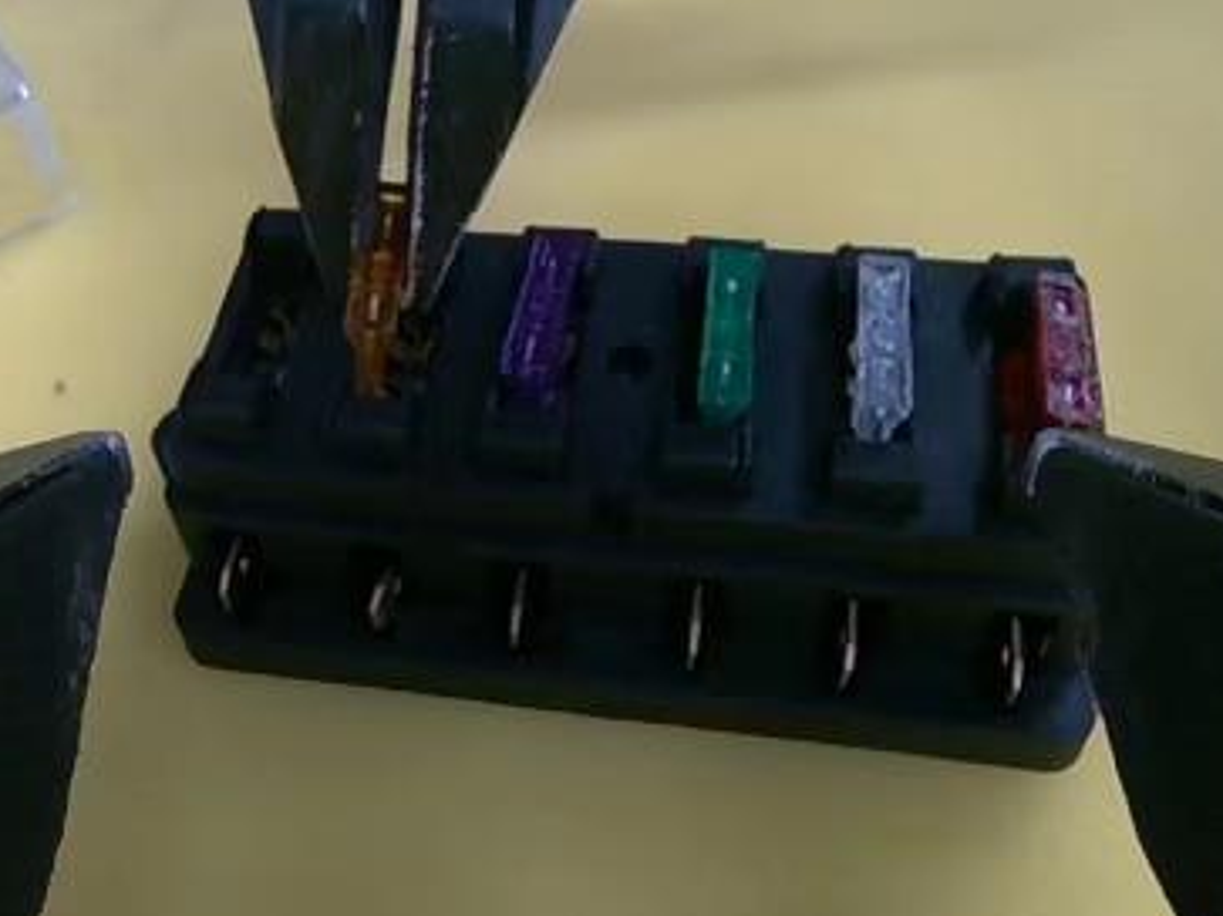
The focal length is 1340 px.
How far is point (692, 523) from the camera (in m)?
0.130
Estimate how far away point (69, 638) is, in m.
0.090
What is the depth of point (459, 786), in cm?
14.3
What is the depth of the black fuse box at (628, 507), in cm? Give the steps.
Real size ≈ 5.1 cm
Edges: (616, 715), (645, 245)
Size in pixels = sqrt((645 - 616)^2 + (715 - 245)^2) = 471 px
Distance from the camera = focal length * real size / size in pixels = 1340 * 5.1 / 471 = 14.5 cm
